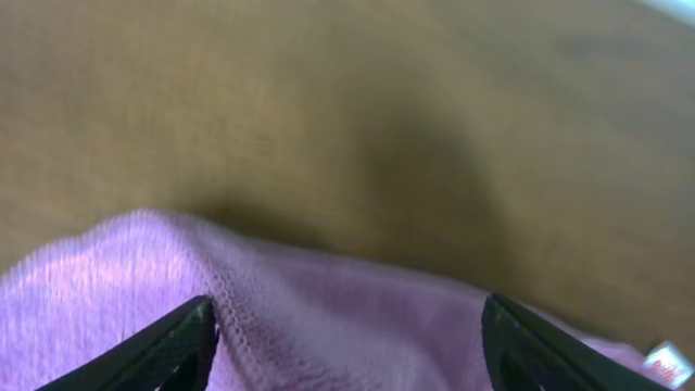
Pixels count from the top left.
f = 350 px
- Find the distance between pixel (182, 281) and the camera.
- 5.3 inches
- depth check: pixel (494, 216) vs pixel (62, 342), which is farther
- pixel (494, 216)
- Please tell me the depth of pixel (369, 79) as seen from the camera.
- 7.8 inches
- Tell me the distance from the viewpoint to pixel (416, 222).
- 7.1 inches
- Estimate the camera's range to pixel (319, 108).
- 7.3 inches
- Could you estimate how far pixel (451, 330) is from the camera?
- 6.3 inches
- How far off is pixel (182, 281) from pixel (451, 330)?
- 4.6 inches
